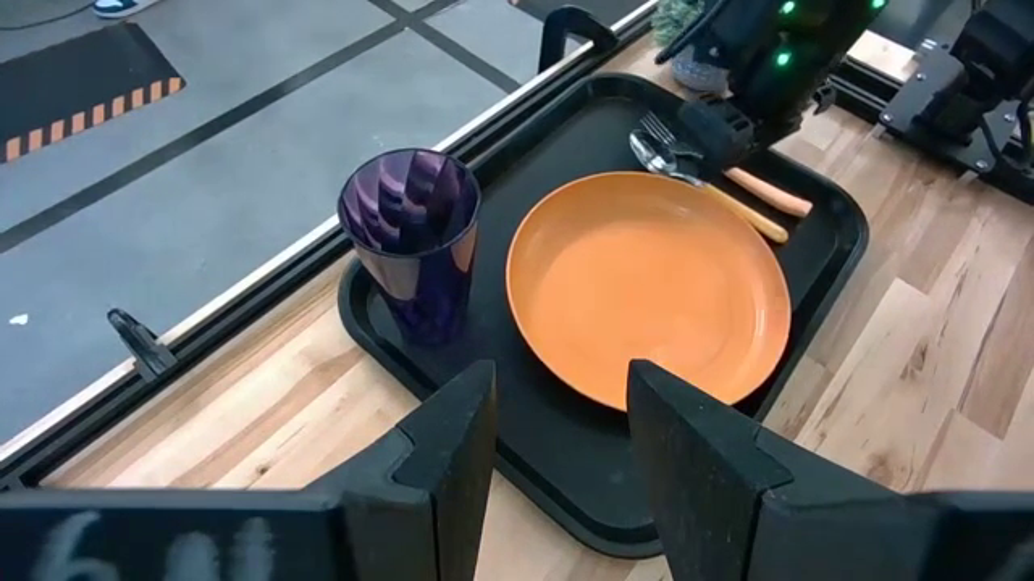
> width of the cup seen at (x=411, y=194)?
~7.8 cm
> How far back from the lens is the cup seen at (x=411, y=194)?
~36.5 cm
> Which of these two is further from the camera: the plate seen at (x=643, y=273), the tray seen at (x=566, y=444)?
the plate
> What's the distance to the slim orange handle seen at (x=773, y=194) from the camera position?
~55.2 cm
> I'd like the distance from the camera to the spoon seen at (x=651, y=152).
~58.5 cm
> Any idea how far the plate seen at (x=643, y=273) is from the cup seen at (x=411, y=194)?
~24.5 cm
